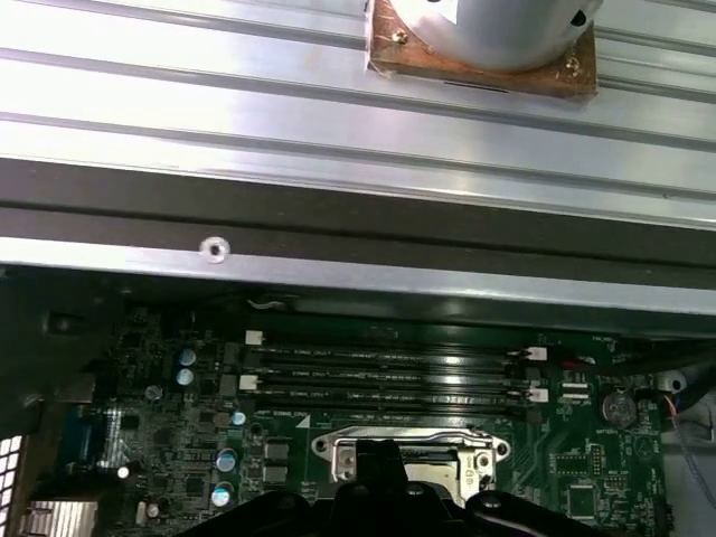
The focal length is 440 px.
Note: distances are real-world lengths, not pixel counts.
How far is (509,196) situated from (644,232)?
0.201m

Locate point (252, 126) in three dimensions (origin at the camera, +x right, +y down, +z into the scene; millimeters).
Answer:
(-65, -89, 268)

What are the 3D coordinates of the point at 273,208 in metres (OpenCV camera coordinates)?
(-0.016, -0.012, 0.082)

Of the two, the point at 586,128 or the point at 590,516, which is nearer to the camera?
the point at 590,516

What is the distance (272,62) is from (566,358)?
0.802 ft

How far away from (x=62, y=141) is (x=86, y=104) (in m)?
0.026

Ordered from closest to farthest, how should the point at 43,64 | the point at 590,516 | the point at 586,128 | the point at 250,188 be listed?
the point at 250,188 < the point at 590,516 < the point at 43,64 < the point at 586,128

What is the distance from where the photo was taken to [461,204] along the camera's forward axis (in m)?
0.087

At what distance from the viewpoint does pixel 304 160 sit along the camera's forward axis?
0.269 metres

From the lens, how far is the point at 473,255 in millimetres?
88

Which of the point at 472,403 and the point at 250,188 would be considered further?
the point at 472,403

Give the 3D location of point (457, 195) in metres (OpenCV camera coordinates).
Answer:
(0.062, -0.050, 0.281)

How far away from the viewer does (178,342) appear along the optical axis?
21.6 cm

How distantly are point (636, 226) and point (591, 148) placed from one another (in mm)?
244

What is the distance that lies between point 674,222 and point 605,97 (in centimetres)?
9.9

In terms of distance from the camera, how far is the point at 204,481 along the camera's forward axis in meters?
0.206

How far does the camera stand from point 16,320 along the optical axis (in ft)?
0.373

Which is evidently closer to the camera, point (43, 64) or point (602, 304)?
point (602, 304)

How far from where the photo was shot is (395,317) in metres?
0.234

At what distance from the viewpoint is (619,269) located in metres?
0.092

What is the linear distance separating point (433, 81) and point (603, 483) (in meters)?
0.260

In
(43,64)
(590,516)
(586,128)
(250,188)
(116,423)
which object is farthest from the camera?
(586,128)

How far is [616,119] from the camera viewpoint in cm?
30.8
